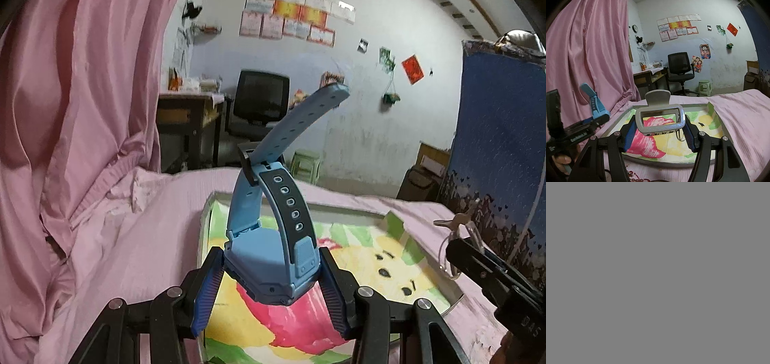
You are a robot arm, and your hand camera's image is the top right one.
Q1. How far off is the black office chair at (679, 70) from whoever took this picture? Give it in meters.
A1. 1.702

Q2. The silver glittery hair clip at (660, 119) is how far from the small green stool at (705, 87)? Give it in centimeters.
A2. 163.9

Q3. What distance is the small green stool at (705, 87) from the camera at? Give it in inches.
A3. 63.5

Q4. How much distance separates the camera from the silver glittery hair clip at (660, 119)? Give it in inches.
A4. 12.3

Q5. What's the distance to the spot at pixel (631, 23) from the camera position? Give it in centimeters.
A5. 129.5

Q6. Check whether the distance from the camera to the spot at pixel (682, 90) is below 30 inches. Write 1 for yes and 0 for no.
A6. 0

